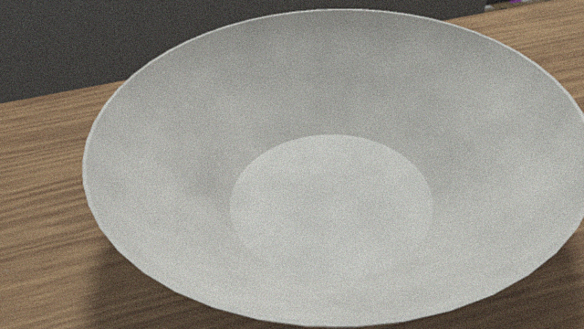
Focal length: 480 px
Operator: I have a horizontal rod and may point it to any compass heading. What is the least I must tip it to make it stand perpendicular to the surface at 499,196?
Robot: 47°
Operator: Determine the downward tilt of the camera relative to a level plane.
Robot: 41°
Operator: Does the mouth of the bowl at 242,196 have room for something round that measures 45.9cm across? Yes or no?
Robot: No
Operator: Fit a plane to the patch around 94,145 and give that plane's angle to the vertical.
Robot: 28°
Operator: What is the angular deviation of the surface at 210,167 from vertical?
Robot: 50°
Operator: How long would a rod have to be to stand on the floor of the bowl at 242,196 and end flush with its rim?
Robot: 6.7cm
